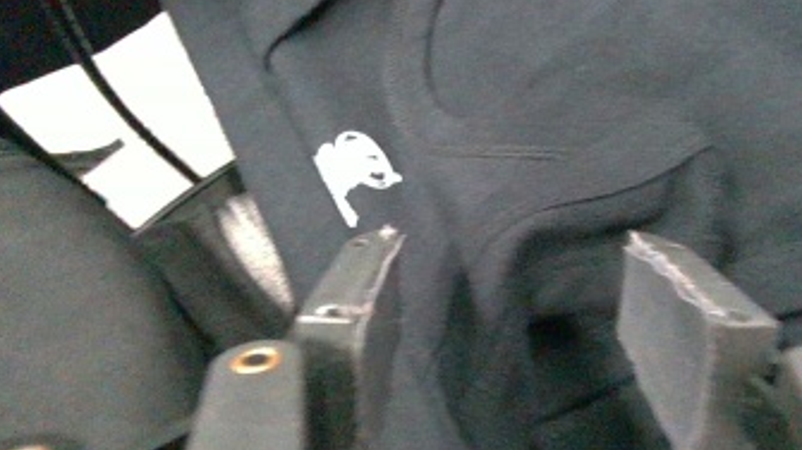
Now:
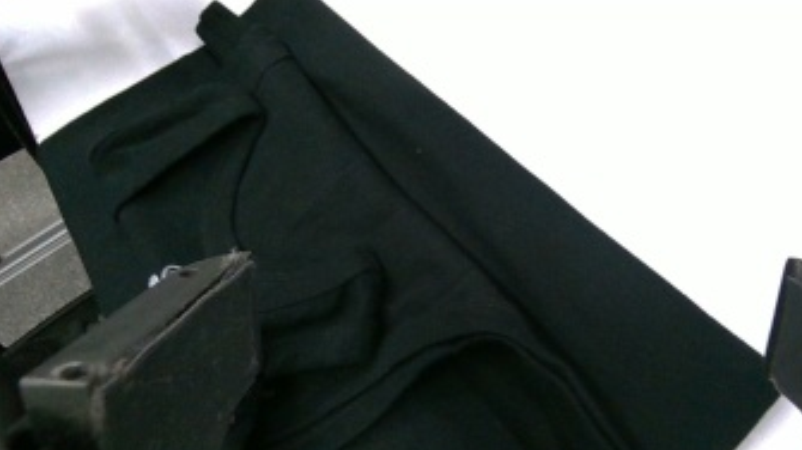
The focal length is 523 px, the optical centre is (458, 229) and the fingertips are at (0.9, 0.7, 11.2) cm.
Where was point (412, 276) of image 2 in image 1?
[782, 165]
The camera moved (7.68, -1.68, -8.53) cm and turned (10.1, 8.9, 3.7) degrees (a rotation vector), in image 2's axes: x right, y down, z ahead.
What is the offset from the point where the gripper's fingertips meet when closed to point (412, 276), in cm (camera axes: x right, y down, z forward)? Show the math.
In image 1: (782, 165)
Lens distortion: small
Without the rotation = (782, 165) rotated by (-10.1, -8.9, -3.7) degrees = (675, 242)
Shift in x = 675 - 412 = 263 px
Pixels from centre = 675 - 458 = 217 px
Depth = (focal length × move right - pixels from centre × move ahead) / shift = (523 × 7.68 - 217 × (-8.53)) / 263 = (4016.64 - (-1851.01)) / 263 = 5867.65 / 263 = 22.3 cm
Right of the camera = (x - centre x) × depth / focal length = (412 - 458) × 22.3 / 523 = -2.0 cm
Down from the camera = (y - centre y) × depth / focal length = (276 - 229) × 22.3 / 523 = 2.0 cm
Offset = (right, down, depth) - fingertips = (-2.0, 2.0, 22.3) - (0.9, 0.7, 11.2) = (-2.9, 1.3, 11.1) cm
If I closed now, would that point be between the fingertips? no
